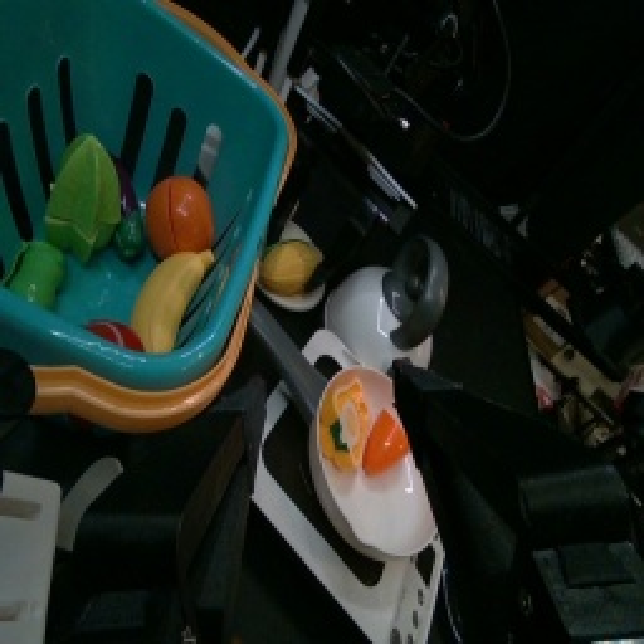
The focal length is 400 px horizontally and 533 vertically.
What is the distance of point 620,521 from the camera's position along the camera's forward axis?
0.072 metres

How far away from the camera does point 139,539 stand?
0.227 feet

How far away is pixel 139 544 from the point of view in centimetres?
6.9

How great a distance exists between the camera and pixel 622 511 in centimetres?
7.2

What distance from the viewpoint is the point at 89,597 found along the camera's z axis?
0.223ft
